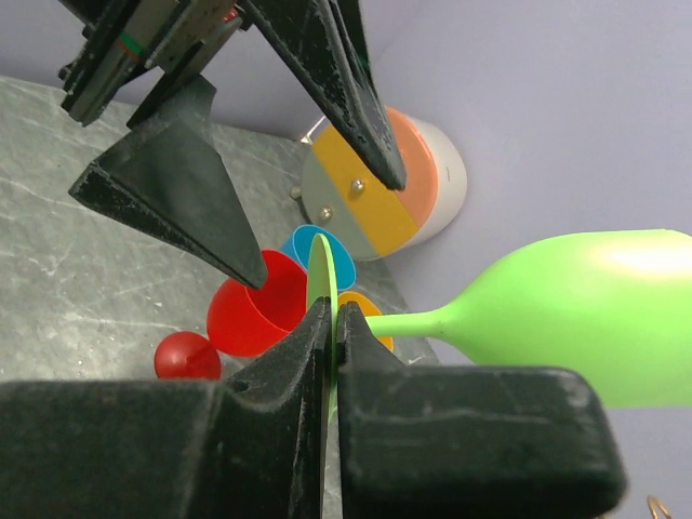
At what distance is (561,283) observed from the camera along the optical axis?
167mm

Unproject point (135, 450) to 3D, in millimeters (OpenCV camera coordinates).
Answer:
(-16, 14, 30)

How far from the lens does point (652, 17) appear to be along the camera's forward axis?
0.595m

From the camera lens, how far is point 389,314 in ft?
2.608

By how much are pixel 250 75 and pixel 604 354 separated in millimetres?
707

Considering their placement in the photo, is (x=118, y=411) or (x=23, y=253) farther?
(x=23, y=253)

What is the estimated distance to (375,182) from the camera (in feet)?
2.148

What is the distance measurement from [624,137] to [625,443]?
1.534ft

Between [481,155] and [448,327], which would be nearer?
[448,327]

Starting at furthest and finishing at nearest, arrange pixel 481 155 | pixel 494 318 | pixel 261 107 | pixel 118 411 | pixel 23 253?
1. pixel 261 107
2. pixel 481 155
3. pixel 23 253
4. pixel 494 318
5. pixel 118 411

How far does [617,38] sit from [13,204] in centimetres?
80.0

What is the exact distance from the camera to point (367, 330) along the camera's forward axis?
0.111 metres

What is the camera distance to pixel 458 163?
0.729m

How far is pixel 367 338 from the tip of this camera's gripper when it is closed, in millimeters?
47

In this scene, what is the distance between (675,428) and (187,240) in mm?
742

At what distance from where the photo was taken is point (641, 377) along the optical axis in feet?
0.533

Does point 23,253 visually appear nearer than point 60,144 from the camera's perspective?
Yes

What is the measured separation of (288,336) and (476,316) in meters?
0.094

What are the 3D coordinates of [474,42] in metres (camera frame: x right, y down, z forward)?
(0.209, -0.373, 0.737)

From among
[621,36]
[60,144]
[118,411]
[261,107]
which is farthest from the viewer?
[261,107]

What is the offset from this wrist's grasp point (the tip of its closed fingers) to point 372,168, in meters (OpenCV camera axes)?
(0.009, -0.046, -0.008)

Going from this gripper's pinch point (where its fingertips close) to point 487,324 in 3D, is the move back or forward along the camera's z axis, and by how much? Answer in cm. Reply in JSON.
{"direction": "forward", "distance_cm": 2.2}

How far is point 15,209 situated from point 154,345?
189 millimetres

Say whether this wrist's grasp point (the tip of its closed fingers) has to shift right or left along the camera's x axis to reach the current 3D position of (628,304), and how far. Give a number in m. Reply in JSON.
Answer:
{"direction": "right", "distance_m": 0.109}

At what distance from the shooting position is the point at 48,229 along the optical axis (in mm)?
425

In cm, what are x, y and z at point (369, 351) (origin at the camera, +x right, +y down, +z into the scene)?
(0.3, 2.1, 9.4)

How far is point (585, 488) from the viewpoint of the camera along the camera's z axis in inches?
1.12
